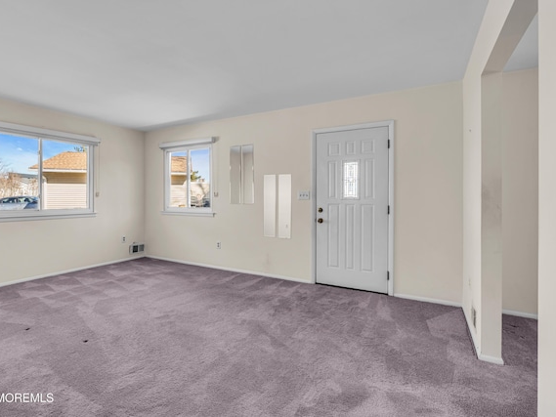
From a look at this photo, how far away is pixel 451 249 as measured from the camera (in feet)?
11.1

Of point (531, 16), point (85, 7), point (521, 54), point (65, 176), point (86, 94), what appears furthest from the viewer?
point (65, 176)

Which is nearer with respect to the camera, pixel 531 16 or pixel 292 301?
pixel 531 16

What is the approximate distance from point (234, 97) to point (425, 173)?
2.48 meters

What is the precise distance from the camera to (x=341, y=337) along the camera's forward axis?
2616mm

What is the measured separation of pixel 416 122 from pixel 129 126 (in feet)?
15.3

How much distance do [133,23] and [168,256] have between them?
4.22 metres

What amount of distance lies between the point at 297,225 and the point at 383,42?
8.10 feet

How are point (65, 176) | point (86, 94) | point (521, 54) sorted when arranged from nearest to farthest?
point (521, 54), point (86, 94), point (65, 176)

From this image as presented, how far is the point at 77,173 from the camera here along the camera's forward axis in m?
4.82

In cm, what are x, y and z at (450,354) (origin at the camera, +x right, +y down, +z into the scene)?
(132, 111, 236)

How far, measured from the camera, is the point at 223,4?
1984 millimetres

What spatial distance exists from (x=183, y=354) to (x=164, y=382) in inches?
14.1

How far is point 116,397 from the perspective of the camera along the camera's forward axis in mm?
1774

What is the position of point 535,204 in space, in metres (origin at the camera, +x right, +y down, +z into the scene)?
(2.55, -0.04, 3.08)

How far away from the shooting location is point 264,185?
15.1 feet

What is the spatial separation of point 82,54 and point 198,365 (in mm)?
2783

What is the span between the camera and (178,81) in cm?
327

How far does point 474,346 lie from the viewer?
2453 millimetres

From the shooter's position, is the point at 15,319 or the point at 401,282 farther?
the point at 401,282

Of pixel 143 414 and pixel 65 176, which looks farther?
pixel 65 176

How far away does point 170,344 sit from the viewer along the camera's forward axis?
8.03 feet

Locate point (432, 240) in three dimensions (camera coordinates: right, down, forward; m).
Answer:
(1.74, 0.36, 3.49)
